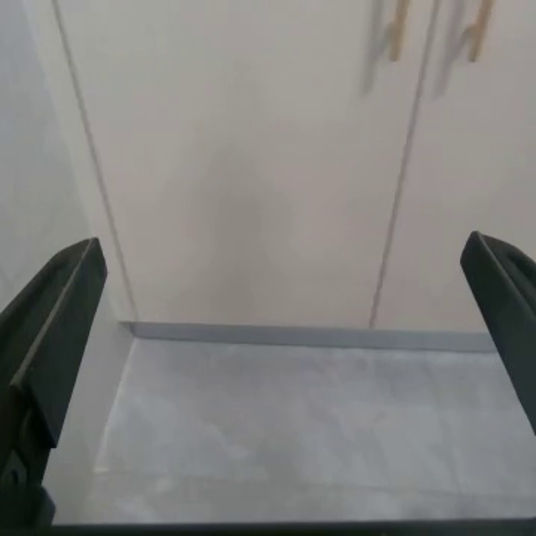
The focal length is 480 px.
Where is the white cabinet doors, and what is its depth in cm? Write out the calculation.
Pixel: (252, 149)
Edge pixels: (101, 163), (401, 163)
Apparent size = 401 − 101 = 300 px
Actual size ≈ 39.9 cm
Depth = focal length × actual size ÷ apparent size = 480 × 39.9 ÷ 300 = 63.8 cm
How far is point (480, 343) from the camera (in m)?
0.88
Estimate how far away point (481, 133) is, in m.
0.58
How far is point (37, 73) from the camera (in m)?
0.56
